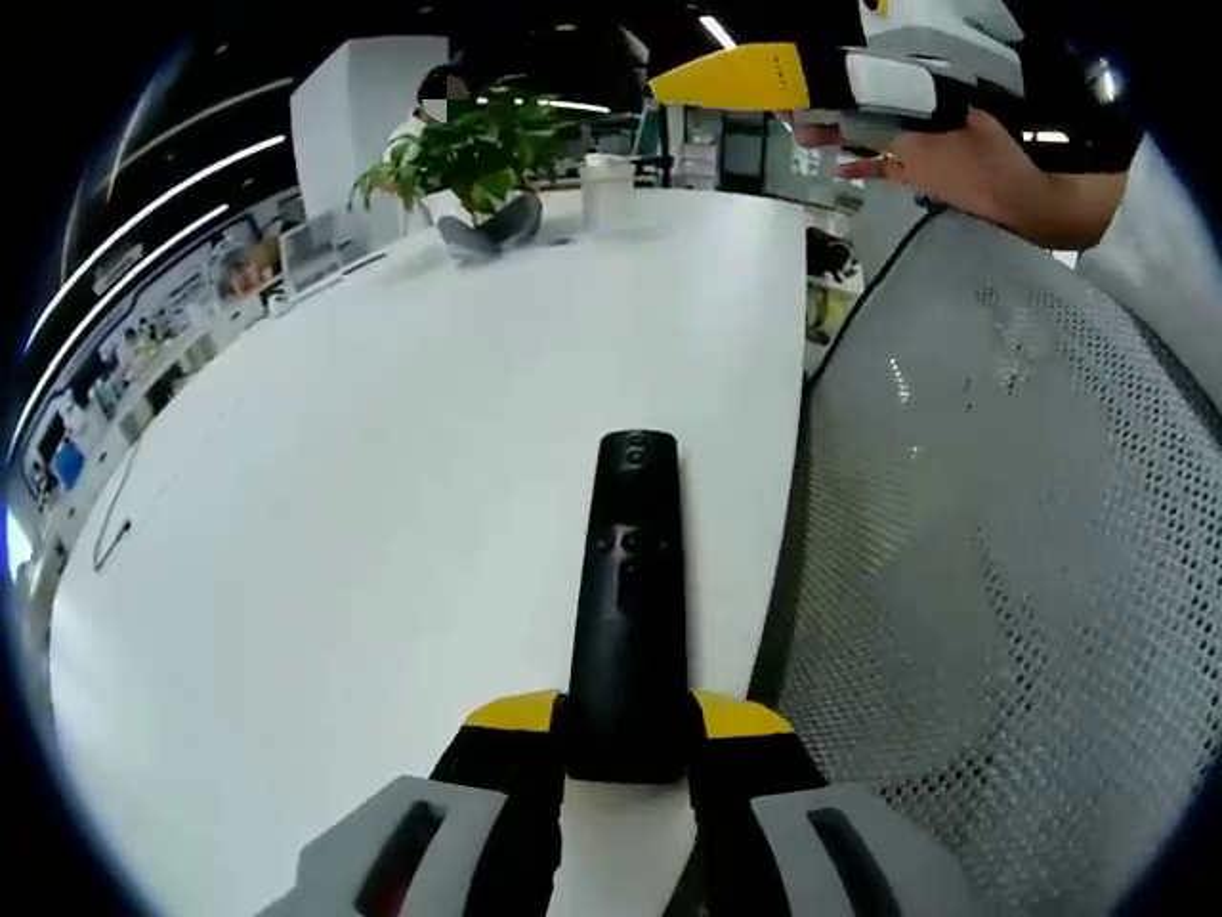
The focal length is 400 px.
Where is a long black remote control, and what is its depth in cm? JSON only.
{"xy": [625, 734], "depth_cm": 9.6}
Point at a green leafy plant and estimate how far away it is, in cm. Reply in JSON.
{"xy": [464, 163], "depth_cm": 43.2}
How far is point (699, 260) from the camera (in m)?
0.439
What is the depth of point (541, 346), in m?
0.288
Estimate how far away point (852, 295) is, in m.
0.877
